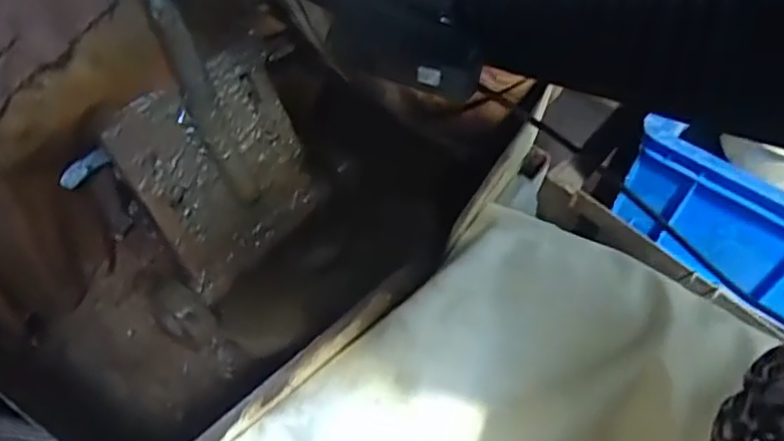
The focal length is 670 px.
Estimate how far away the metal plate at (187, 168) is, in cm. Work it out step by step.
Edge pixels: (137, 98), (249, 269)
Real size ≈ 17.1 cm
Size in pixels = √((249 − 137)² + (269 − 98)²) = 204 px
Depth = focal length × real size ÷ size in pixels = 670 × 17.1 ÷ 204 = 56.2 cm
